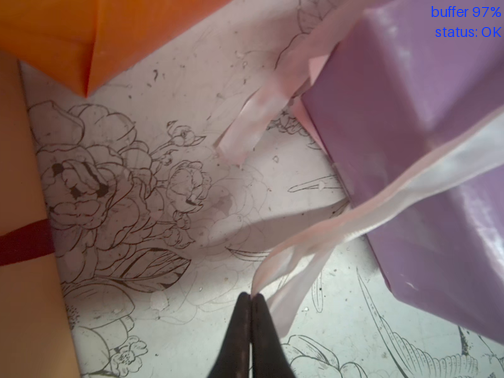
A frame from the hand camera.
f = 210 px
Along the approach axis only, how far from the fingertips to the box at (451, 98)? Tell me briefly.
Roughly 17 mm.

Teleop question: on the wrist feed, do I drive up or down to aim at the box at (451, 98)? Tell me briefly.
Looks like up.

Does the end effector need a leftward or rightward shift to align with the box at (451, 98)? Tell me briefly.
The box at (451, 98)? right.

